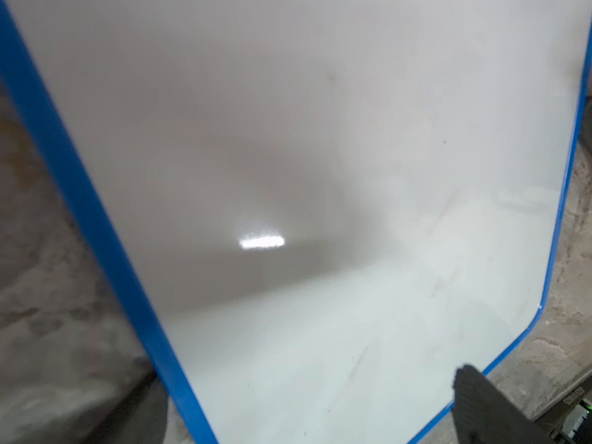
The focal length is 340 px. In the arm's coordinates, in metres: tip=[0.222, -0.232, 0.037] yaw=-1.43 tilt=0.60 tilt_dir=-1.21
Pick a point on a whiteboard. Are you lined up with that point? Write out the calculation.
Whiteboard: at (308, 51)
Spot straight below the gripper: (276, 334)
Offset right in the picture ≈ 0.008 m
Offset up in the picture ≈ 0.081 m
Picture right, in the arm's axes = (cos(yaw), sin(yaw)) = (cos(-1.43), sin(-1.43)) = (0.140, -0.990)
Picture up, in the arm's axes = (-sin(yaw), cos(yaw)) = (0.990, 0.140)
Move = offset right × picture right + offset up × picture up = 0.008 × (0.140, -0.990) + 0.081 × (0.990, 0.140) = (0.081, 0.003) m
Goal = tip + move = (0.222, -0.232) + (0.081, 0.003) = (0.303, -0.229) m
Distance to move = √(0.081² + 0.003²) = 0.081 m
Lined up (within 0.02 m)? 0.081 ≥ 0.02, so no
